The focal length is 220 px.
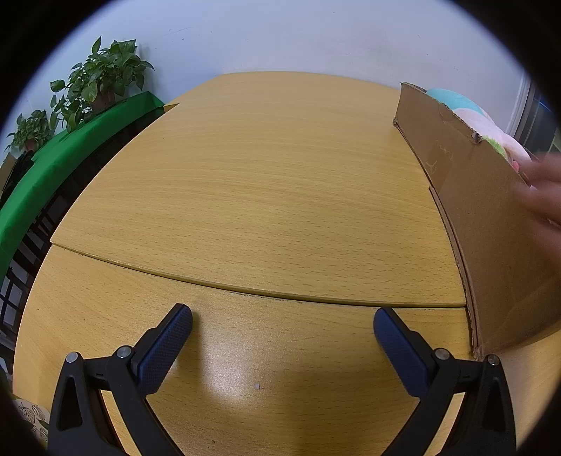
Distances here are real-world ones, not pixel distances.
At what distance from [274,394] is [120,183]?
0.25 metres

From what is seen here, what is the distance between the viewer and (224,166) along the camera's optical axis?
19.1 centimetres

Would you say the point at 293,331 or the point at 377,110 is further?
the point at 377,110

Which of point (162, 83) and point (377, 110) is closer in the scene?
point (377, 110)

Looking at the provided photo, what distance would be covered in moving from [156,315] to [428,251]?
18.8 centimetres

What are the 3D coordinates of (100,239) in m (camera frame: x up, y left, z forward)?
(0.002, 0.160, 0.141)

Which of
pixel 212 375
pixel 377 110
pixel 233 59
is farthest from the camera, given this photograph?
pixel 233 59

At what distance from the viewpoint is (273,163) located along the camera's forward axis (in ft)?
0.63

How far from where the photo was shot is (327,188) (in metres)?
0.17

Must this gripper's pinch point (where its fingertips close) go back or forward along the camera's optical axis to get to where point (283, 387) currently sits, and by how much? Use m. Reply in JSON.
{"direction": "back", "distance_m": 0.042}

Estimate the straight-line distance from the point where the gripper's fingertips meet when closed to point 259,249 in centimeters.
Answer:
3.3

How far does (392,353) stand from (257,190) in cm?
14.6

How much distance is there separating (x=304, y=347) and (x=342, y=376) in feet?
0.08

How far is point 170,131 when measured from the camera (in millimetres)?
261

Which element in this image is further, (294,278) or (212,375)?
(294,278)

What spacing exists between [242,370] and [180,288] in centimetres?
6.1

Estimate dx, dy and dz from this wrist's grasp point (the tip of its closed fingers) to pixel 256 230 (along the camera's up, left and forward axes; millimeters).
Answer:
(43, 17, 14)

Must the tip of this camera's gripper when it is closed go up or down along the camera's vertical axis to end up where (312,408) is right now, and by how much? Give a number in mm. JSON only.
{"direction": "down", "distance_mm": 46}

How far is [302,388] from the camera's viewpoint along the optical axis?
88 millimetres

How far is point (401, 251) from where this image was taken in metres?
0.13

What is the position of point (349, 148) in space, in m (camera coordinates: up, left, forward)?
(0.104, -0.075, 0.215)

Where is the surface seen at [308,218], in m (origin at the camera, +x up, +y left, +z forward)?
(0.017, -0.019, 0.150)

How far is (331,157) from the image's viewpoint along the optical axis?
7.87 inches

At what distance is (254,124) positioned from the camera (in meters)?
0.25

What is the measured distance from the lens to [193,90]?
43.5cm

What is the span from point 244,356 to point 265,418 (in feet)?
0.11

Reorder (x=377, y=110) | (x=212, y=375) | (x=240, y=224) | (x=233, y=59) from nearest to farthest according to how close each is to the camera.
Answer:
(x=212, y=375), (x=240, y=224), (x=377, y=110), (x=233, y=59)
